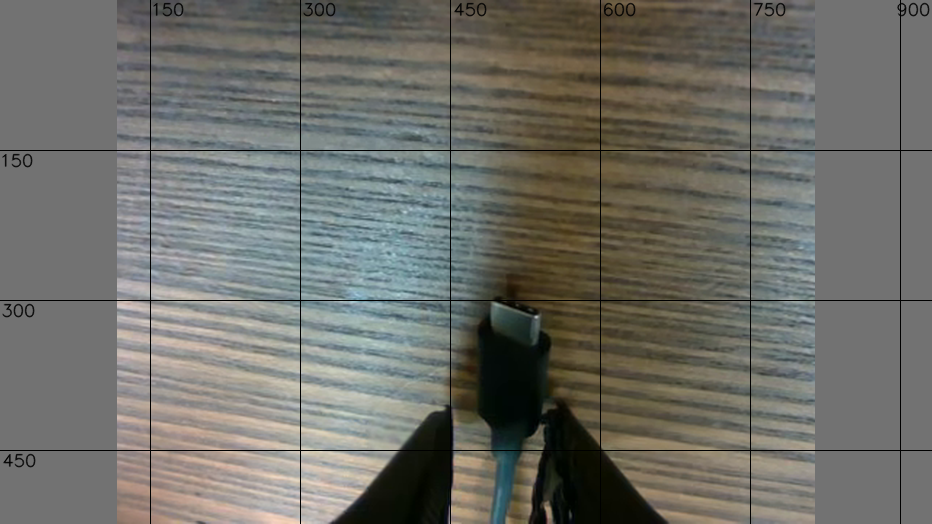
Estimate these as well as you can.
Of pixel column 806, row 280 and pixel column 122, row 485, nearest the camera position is pixel column 806, row 280.
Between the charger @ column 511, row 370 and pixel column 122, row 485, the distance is 0.153 metres.
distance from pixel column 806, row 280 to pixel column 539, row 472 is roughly 0.065 metres
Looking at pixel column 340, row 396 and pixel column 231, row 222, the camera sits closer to pixel column 231, row 222.
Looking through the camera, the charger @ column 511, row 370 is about 0.084 metres away.
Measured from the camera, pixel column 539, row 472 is 0.100 metres away.
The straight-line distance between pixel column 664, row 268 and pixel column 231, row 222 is 0.072 metres.
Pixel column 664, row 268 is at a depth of 0.070 metres.
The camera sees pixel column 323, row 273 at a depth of 0.086 metres.
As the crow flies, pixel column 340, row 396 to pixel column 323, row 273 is 0.035 metres.
